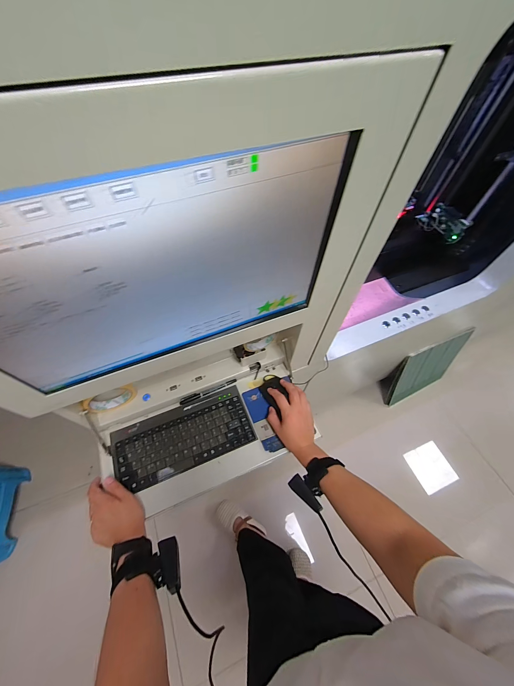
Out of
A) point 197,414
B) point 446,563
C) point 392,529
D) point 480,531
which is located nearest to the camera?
point 446,563

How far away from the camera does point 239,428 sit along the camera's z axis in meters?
0.589

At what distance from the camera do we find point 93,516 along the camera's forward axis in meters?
0.476

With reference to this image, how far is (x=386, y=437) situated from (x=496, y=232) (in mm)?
1147

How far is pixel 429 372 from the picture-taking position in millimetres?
1381

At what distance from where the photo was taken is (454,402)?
5.182 feet

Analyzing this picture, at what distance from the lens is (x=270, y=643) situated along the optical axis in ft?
1.934

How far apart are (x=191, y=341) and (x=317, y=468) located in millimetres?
328

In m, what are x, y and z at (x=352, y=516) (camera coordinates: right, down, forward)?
(0.147, 0.268, 0.408)

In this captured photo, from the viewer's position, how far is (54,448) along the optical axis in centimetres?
163.6

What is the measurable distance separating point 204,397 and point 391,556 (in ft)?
1.434

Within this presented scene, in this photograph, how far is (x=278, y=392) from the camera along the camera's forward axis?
58.3cm

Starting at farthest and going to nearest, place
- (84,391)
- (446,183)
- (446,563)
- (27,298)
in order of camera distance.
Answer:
(446,183), (84,391), (446,563), (27,298)

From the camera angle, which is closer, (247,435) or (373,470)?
(247,435)

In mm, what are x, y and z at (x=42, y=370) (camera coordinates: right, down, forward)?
(-276, 36, 339)

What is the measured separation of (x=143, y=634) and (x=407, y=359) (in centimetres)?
127.8

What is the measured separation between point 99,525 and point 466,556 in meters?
1.932

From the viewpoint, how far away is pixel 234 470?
55.6 cm

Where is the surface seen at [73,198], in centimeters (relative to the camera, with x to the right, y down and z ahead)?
(-13.7, -10.8, 19.6)

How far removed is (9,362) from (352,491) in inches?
20.00

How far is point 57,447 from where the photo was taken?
1.649 m

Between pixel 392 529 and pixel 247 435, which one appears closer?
pixel 392 529

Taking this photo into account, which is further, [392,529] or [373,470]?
[373,470]
